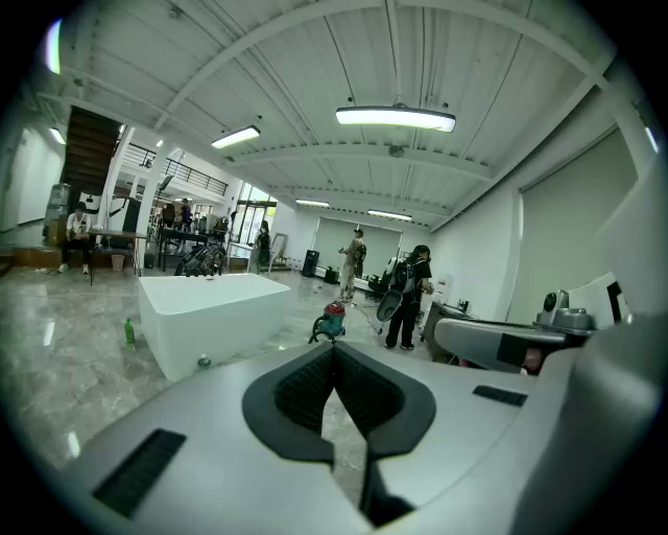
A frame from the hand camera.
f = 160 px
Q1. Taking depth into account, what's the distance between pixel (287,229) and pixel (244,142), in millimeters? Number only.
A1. 3452

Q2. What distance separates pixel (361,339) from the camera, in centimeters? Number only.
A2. 235.9

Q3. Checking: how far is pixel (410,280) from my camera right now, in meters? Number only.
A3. 2.086

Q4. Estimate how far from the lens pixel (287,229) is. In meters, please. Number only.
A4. 5.755

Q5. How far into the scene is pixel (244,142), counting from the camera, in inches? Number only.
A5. 98.5

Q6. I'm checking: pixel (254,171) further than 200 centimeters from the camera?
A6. yes

